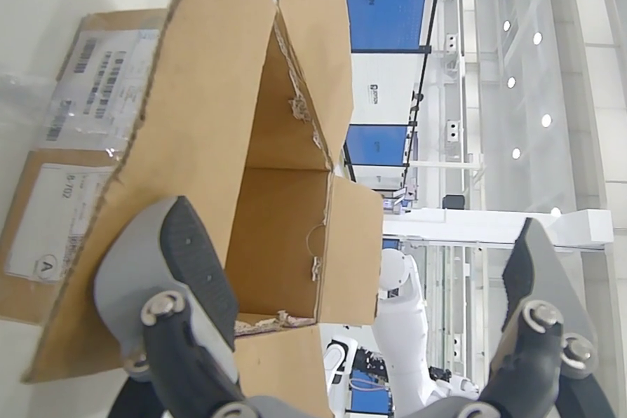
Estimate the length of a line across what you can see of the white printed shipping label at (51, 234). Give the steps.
Physical span ≈ 7.9 cm
Edges: (34, 281), (77, 166)
Span in pixels = sqrt((77 - 34)^2 + (281 - 166)^2) = 123 px
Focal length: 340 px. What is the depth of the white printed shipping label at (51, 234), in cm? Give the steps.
Distance = focal length * physical span / span in pixels = 340 * 7.9 / 123 = 21.8 cm
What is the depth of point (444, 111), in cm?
641.3
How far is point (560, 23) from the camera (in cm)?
524.3
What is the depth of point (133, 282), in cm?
7.9
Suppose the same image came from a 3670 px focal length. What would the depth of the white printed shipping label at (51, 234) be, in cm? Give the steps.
Distance = focal length * physical span / span in pixels = 3670 * 7.9 / 123 = 235.7 cm
